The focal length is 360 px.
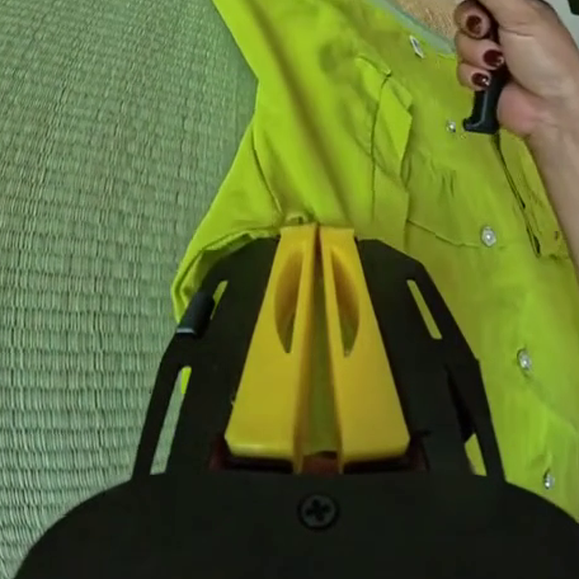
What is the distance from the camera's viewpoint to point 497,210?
0.394 meters

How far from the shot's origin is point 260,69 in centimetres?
21.7

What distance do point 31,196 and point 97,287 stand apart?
0.054m

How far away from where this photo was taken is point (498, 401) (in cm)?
31.8

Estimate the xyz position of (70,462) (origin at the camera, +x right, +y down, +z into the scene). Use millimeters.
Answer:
(-95, 77, 132)

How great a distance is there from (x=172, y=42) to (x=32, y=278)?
0.574 ft

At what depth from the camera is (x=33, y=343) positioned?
5.24 inches

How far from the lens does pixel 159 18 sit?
19.4 centimetres

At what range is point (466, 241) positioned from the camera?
348 millimetres

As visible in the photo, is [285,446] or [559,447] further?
[559,447]

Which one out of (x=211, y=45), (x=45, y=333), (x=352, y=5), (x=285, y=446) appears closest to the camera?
(x=285, y=446)

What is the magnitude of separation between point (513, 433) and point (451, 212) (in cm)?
24.8

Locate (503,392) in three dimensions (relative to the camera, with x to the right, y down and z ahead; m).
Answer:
(0.220, 0.114, 0.327)

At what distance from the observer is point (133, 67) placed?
0.180 meters

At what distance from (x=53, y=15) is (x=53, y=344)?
191mm

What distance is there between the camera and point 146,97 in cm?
18.3

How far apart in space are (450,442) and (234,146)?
205mm

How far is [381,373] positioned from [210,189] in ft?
0.516

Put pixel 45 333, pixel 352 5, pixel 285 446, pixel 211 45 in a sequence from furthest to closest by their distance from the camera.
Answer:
pixel 352 5 > pixel 211 45 > pixel 45 333 > pixel 285 446

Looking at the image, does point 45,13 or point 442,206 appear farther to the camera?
point 442,206

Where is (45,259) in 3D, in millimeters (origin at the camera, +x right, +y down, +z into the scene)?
(-111, -10, 142)

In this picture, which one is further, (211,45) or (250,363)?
(211,45)

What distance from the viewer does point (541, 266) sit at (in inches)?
17.41
